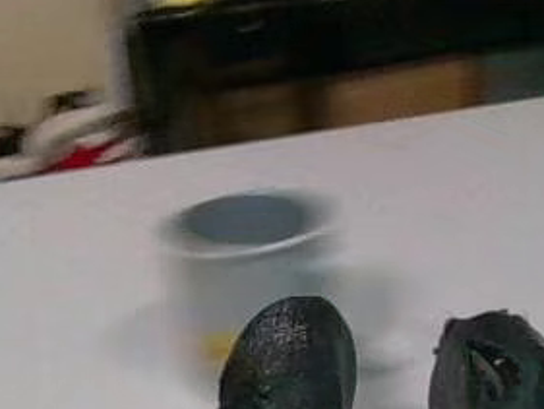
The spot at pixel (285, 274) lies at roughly 35.1 centimeters from the camera.
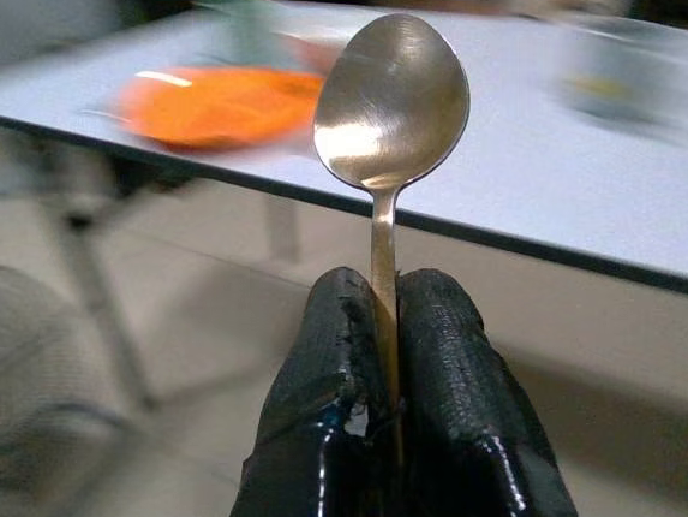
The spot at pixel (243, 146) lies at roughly 44.9 centimeters from the camera.
